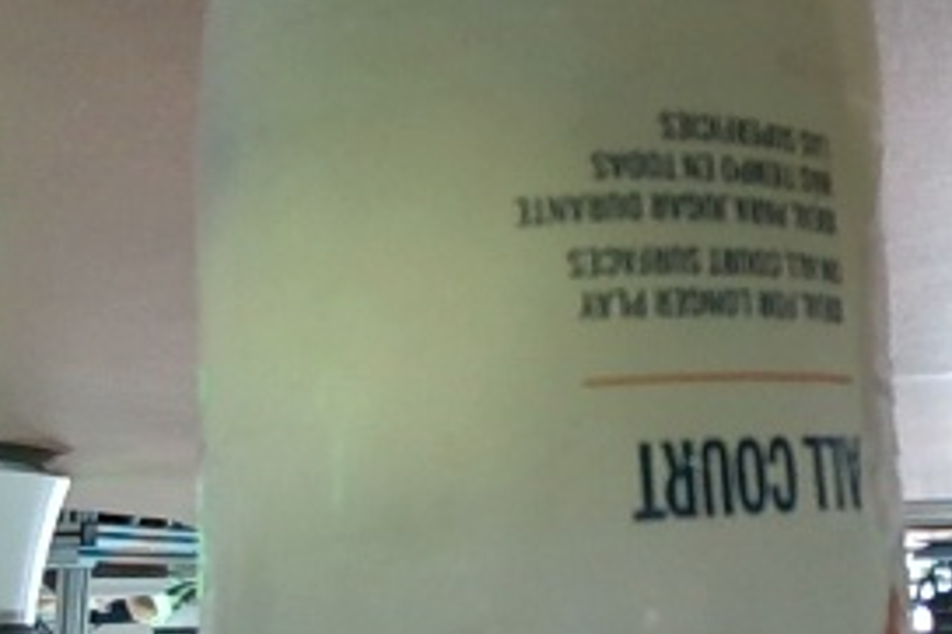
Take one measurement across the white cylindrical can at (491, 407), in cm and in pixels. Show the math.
True span ≈ 6.4 cm
Endpoints: (205, 412), (887, 401)
Apparent span = √((887 − 205)² + (412 − 401)²) = 682 px
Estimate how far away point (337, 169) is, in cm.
11.8
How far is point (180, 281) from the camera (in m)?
0.383
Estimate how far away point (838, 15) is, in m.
0.135
